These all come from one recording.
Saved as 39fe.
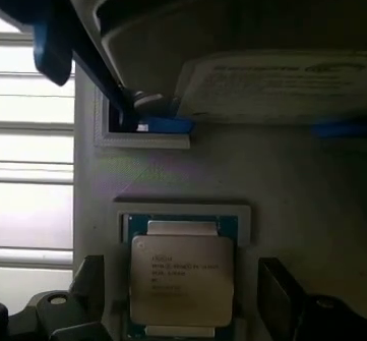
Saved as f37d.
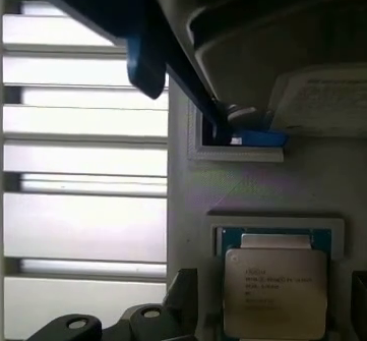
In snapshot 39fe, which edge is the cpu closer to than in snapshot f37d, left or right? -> Left
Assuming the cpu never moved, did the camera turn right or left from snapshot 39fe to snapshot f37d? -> Left
